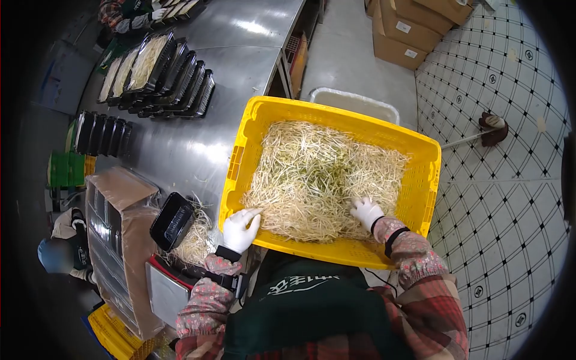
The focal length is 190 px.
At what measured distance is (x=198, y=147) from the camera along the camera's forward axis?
0.569m

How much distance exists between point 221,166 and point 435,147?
0.667m

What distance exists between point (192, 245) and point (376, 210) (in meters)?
0.617

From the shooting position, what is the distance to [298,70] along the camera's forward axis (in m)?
1.007

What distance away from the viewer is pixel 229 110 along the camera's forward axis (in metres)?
0.566

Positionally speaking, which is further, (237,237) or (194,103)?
(194,103)

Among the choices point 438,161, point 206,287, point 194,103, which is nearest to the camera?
point 206,287

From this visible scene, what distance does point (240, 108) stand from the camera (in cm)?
56.8

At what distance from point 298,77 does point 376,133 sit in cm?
74.3

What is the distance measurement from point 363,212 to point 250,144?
401mm

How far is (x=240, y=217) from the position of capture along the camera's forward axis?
17.06 inches

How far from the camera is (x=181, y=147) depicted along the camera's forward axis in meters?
0.572

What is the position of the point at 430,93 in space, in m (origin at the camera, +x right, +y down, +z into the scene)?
(1.102, -0.693, 1.085)

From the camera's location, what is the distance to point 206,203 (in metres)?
0.554

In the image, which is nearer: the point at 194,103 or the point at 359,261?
the point at 359,261

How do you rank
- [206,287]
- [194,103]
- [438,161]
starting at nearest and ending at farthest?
[206,287], [438,161], [194,103]

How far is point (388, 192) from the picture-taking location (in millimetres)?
613

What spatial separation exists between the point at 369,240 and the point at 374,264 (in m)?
0.228

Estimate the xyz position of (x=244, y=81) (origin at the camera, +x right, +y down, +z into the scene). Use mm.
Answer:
(-176, -334, 563)

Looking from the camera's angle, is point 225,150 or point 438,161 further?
point 225,150

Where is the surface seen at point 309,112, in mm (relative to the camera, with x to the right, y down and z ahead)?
(41, -184, 499)

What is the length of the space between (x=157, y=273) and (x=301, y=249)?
0.525m

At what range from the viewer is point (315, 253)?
0.456 m
